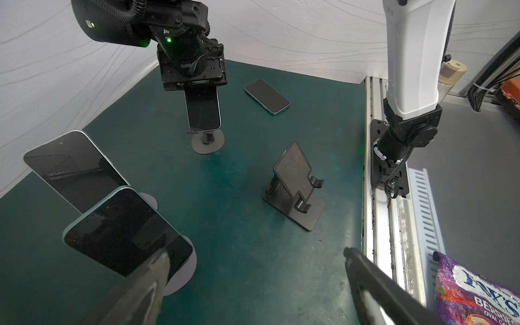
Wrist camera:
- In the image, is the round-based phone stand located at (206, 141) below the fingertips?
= no
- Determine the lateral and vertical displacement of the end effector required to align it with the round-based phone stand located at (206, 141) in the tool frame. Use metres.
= left by 0.125; down by 0.086
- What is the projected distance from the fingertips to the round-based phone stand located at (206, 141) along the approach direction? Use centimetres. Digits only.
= 35.9
